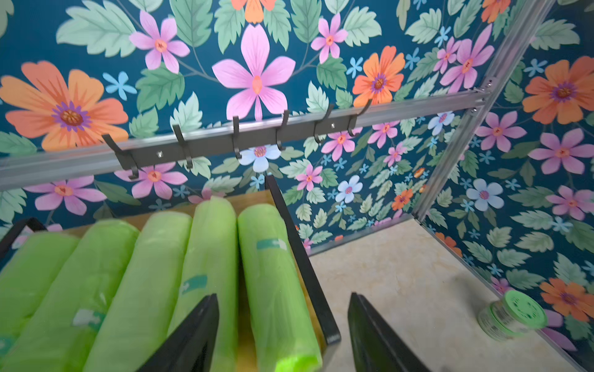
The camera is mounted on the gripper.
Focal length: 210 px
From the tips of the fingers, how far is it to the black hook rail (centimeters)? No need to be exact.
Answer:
28 centimeters
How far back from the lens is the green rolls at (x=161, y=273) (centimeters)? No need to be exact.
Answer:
17 centimeters
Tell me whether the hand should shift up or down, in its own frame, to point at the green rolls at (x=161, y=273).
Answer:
down
